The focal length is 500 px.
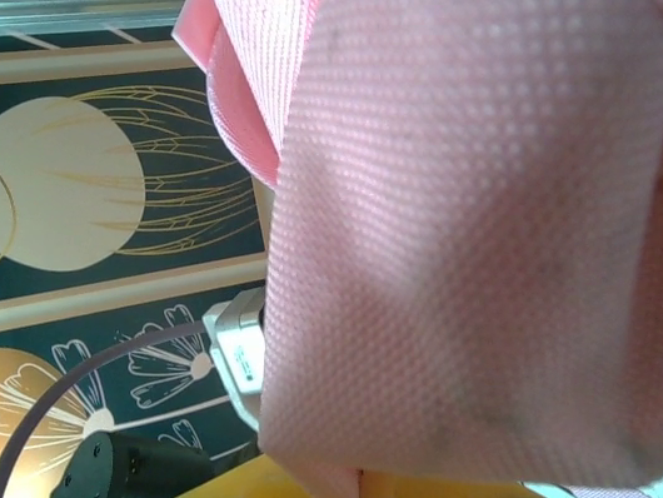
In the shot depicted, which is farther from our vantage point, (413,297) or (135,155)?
(135,155)

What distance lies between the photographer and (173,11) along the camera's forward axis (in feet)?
2.525

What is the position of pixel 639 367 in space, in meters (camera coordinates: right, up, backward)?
(0.041, -0.016, -0.063)

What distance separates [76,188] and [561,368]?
2.644 feet

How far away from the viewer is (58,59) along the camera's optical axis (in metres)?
0.749

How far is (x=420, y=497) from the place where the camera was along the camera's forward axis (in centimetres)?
6.9

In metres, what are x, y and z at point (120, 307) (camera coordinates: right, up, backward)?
(-0.319, -0.089, -0.750)

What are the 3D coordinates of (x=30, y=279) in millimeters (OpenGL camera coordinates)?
(-439, -45, -724)

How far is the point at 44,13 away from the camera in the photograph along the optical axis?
2.378ft

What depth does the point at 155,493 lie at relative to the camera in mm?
229

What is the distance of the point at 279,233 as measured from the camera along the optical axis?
7.1 centimetres

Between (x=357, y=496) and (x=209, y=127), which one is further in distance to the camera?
(x=209, y=127)

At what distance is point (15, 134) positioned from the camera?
2.401 ft

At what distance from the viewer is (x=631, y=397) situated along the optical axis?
0.062 meters

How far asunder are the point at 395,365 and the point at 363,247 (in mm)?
16

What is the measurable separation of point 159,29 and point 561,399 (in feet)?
2.824

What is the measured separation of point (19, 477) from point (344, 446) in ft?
2.720

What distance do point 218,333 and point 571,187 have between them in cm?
19.6

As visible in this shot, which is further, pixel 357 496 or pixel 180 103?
pixel 180 103

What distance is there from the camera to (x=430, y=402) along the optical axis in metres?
0.061

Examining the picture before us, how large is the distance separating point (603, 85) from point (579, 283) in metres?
0.022
